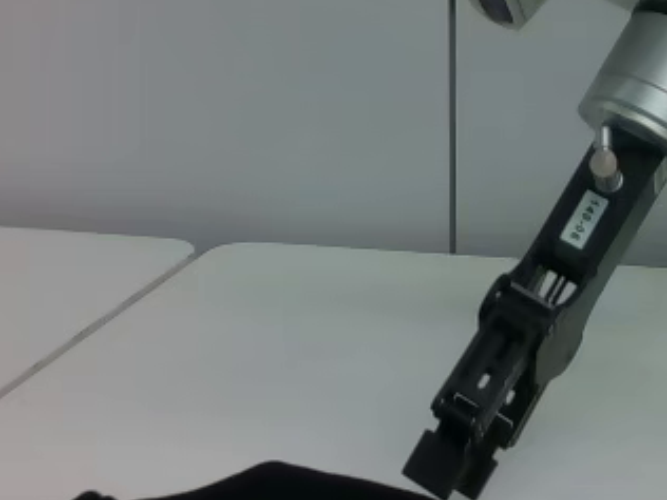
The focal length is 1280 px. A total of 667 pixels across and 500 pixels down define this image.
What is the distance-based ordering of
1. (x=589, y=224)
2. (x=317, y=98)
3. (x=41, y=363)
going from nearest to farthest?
1. (x=589, y=224)
2. (x=41, y=363)
3. (x=317, y=98)

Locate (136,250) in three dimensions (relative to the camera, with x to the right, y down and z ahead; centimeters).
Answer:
(-12.8, 0.0, 84.9)

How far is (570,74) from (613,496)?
13.86 inches

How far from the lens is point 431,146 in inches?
32.90

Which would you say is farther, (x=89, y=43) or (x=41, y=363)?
(x=89, y=43)

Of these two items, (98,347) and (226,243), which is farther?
(226,243)

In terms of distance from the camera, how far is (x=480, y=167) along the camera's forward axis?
0.832m

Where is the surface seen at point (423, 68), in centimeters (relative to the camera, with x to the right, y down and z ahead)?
(5.8, -11.7, 82.1)

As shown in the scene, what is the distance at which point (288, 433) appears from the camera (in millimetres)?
585

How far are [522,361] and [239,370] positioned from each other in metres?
0.222

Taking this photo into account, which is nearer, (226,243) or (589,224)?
(589,224)

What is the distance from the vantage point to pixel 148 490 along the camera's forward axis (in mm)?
540

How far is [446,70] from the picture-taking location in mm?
818

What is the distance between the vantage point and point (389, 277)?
78.6 cm

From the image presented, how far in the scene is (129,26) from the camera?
86.1 centimetres

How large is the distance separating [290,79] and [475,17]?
0.130m

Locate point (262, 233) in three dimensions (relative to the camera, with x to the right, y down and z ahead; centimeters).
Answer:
(-4.8, -1.2, 88.1)

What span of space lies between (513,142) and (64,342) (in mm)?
309

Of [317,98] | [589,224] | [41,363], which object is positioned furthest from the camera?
[317,98]

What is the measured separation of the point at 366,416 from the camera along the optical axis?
0.599 meters

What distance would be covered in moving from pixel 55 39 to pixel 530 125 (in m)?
0.324

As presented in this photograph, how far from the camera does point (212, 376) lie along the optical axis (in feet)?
2.136

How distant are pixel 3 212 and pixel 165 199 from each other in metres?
0.120
